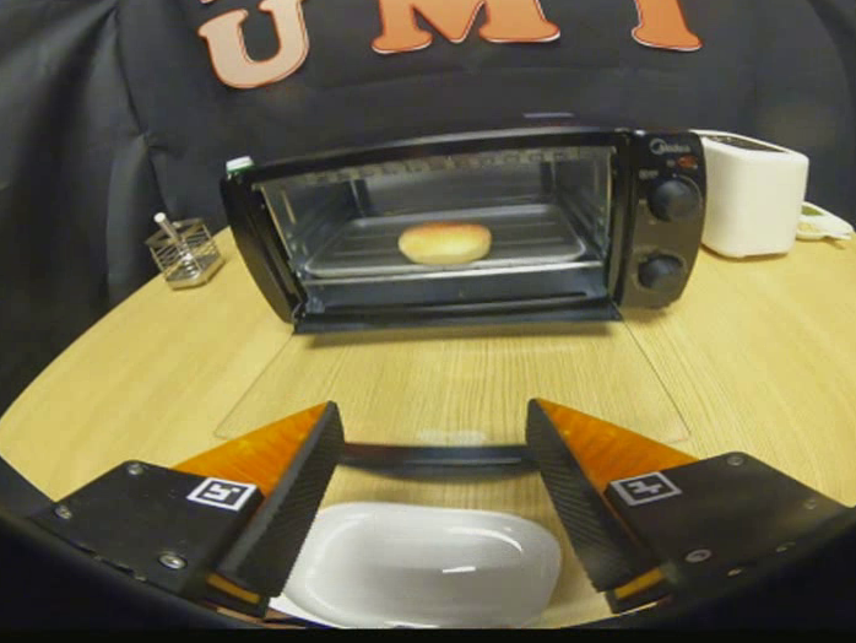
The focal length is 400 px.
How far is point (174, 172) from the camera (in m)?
0.845
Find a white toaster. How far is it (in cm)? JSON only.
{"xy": [752, 194], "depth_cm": 33.3}
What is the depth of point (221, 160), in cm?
82.2
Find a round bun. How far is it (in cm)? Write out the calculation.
Pixel: (444, 243)
Edges: (397, 244), (491, 244)
Size in pixels = 491 - 397 = 94 px
Real size ~ 7.2 cm
Depth = focal length * real size / size in pixels = 400 * 7.2 / 94 = 30.6 cm
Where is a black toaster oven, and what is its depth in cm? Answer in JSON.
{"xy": [666, 223], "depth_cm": 25.0}
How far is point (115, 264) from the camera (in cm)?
80.1
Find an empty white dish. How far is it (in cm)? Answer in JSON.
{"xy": [423, 563], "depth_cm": 15.4}
